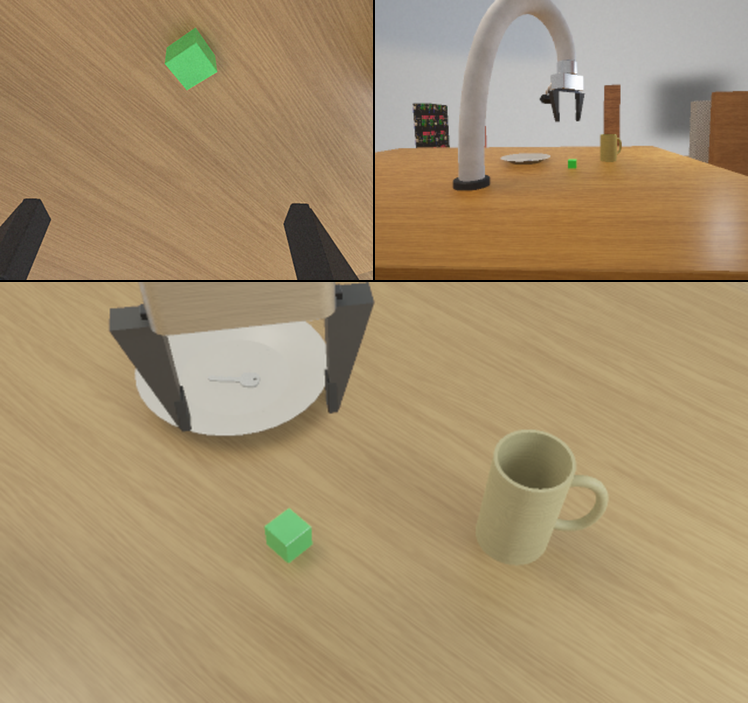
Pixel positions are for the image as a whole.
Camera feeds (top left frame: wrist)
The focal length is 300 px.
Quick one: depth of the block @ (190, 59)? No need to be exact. 22 cm
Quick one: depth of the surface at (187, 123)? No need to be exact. 30 cm
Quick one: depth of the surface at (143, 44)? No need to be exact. 25 cm
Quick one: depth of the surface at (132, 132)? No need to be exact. 31 cm
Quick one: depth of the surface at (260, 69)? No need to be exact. 26 cm
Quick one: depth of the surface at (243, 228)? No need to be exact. 42 cm
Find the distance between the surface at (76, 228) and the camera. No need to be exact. 43 cm
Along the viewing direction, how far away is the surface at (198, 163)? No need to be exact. 34 cm
